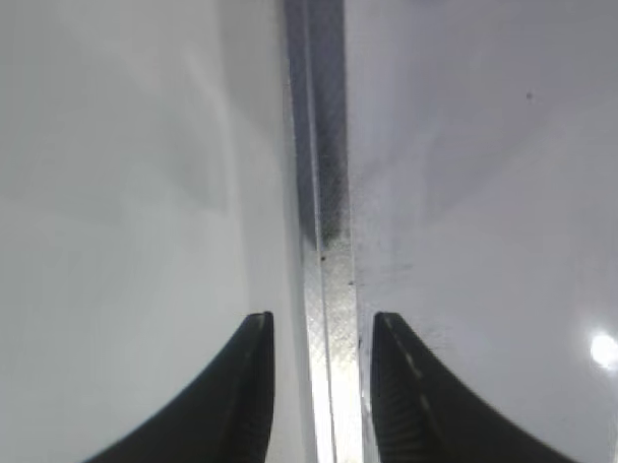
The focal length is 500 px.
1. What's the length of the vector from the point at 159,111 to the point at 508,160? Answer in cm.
Approx. 10.4 cm
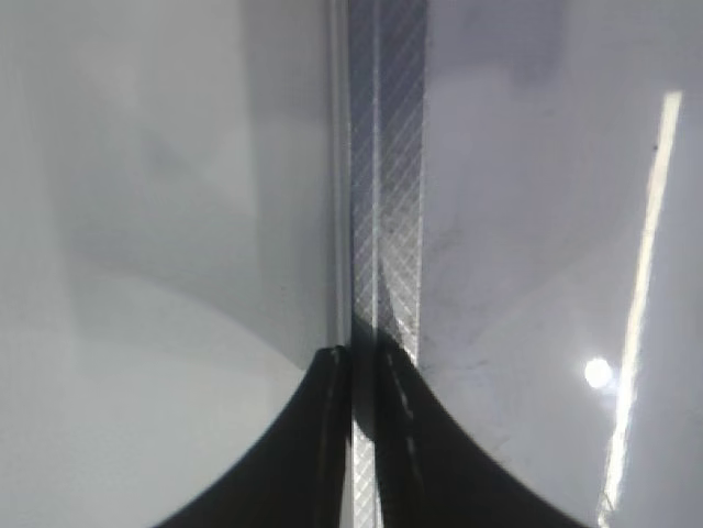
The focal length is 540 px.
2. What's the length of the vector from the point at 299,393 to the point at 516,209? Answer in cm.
Approx. 6.2 cm
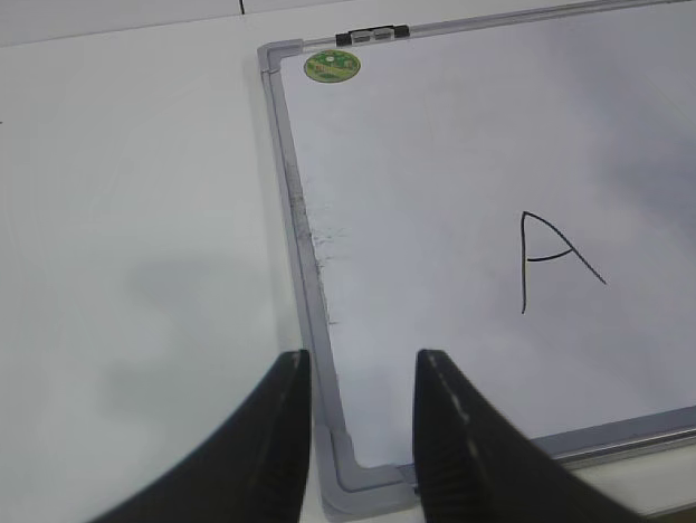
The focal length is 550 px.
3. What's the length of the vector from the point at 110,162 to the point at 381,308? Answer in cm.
Approx. 27.1 cm
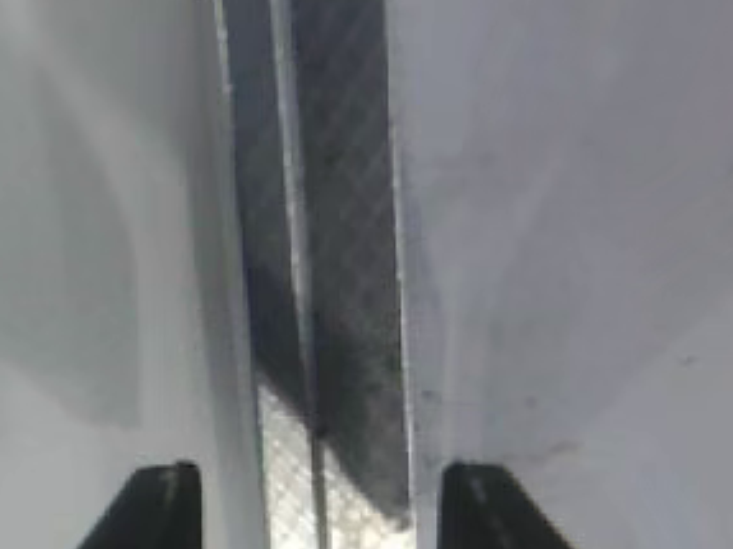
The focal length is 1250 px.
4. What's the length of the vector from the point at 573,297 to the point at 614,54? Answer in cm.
Approx. 2.6 cm
